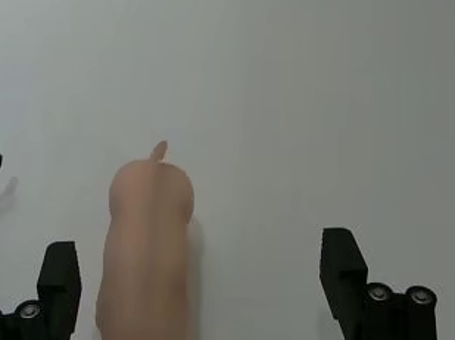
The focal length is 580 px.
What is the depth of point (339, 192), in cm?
25.9
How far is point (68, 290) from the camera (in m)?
0.16
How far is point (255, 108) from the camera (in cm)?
28.7
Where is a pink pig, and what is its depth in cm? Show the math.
Location: (145, 283)
Edges: (103, 261), (187, 275)
Size in pixels = √((187 − 103)² + (275 − 261)²) = 85 px
Actual size ≈ 2.8 cm
Depth = focal length × actual size ÷ size in pixels = 580 × 2.8 ÷ 85 = 19.1 cm
